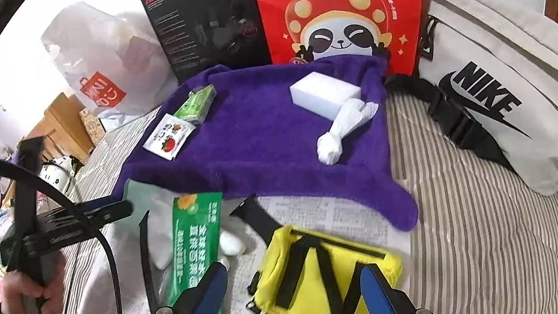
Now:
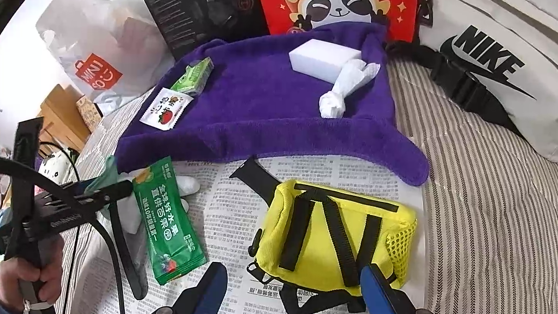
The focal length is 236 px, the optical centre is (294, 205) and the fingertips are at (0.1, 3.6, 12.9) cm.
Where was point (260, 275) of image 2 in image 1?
[257, 310]
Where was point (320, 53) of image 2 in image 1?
[320, 89]
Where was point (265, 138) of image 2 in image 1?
[264, 179]
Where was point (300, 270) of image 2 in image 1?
[294, 309]
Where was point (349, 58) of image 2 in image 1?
[348, 96]
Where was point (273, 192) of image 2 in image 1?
[270, 235]
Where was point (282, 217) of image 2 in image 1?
[279, 263]
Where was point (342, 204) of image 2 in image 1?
[333, 251]
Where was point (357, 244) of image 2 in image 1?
[346, 288]
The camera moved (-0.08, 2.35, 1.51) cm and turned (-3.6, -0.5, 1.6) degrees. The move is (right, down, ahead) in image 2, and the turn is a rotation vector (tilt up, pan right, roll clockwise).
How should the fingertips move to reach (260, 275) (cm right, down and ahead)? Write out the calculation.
Same point in image 1: (257, 310)
Lens distortion: too large to triangulate
Estimated depth ≈ 16.3 cm
Right of the camera ≈ -2.4 cm
Down from the camera ≈ 5.0 cm
From the fingertips = (right, down, depth) − fingertips = (-2.4, 5.0, 16.3) − (0.1, 3.6, 12.9) = (-2.5, 1.4, 3.4) cm
Between the fingers? no
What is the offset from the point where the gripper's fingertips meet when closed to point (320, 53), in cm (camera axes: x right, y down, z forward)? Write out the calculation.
Same point in image 1: (320, 89)
Lens distortion: too large to triangulate
Estimated depth ≈ 24.7 cm
Right of the camera ≈ 3.2 cm
Down from the camera ≈ -18.9 cm
From the fingertips = (right, down, depth) − fingertips = (3.2, -18.9, 24.7) − (0.1, 3.6, 12.9) = (3.1, -22.5, 11.8) cm
Between the fingers? no
